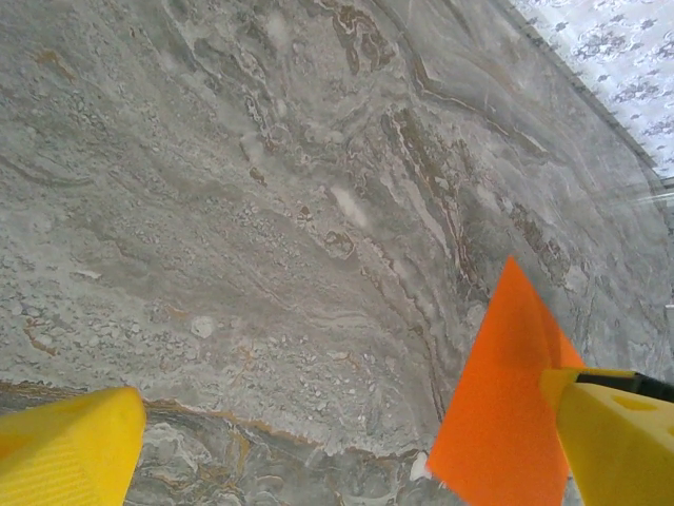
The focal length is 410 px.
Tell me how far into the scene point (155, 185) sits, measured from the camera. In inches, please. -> Somewhere near 7.4 inches.
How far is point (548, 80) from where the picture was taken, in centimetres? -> I'd estimate 45.6 centimetres.
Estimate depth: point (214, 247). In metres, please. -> Around 0.203 metres.
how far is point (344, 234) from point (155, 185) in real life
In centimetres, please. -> Just about 11.1 centimetres.
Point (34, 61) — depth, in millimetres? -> It's 164 millimetres away.
